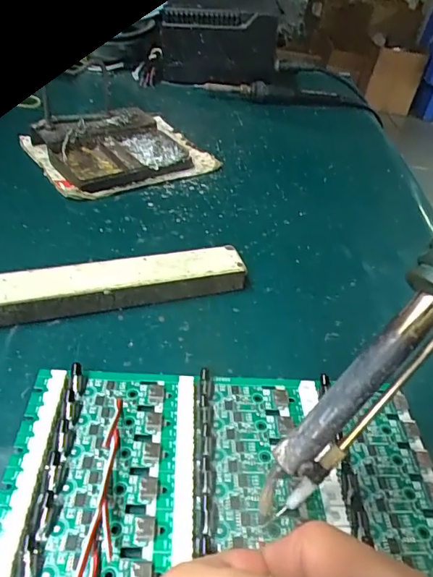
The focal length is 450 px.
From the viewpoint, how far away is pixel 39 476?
184 mm

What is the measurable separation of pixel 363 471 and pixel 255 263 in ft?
0.523

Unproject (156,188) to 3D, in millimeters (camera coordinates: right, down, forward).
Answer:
(-51, -86, 383)

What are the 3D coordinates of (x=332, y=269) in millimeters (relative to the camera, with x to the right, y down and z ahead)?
(84, -14, 324)

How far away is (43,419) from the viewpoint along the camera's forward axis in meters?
0.205

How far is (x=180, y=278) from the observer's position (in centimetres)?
27.5

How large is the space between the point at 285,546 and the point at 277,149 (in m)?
0.391

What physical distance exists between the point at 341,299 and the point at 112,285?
150 millimetres

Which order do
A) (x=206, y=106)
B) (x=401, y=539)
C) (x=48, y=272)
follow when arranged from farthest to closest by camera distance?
(x=206, y=106), (x=48, y=272), (x=401, y=539)

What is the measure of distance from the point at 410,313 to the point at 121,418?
5.39 inches

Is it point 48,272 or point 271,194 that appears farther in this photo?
point 271,194

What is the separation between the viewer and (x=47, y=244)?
1.026 feet

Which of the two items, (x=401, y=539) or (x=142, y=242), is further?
(x=142, y=242)

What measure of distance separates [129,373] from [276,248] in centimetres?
15.6

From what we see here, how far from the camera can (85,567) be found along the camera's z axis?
0.164m

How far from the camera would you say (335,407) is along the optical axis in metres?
0.164

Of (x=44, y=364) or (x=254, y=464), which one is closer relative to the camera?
(x=254, y=464)

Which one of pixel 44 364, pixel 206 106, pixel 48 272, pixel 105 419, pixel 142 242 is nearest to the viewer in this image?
pixel 105 419

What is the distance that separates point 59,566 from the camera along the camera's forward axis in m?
0.164

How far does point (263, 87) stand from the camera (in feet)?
1.825

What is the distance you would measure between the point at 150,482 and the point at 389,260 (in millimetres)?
242

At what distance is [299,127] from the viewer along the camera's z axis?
0.518 metres

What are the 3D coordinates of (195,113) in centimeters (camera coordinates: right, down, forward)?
(-2.5, -20.8, 53.1)
